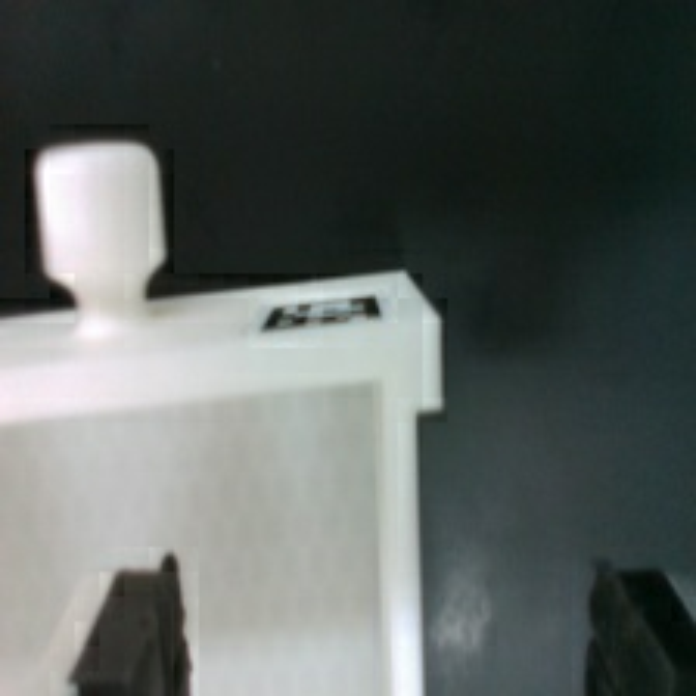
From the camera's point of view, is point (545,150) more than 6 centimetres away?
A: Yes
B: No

A

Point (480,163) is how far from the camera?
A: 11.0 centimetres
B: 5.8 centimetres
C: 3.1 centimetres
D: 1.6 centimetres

A

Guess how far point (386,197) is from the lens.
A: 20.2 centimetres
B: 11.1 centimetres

B

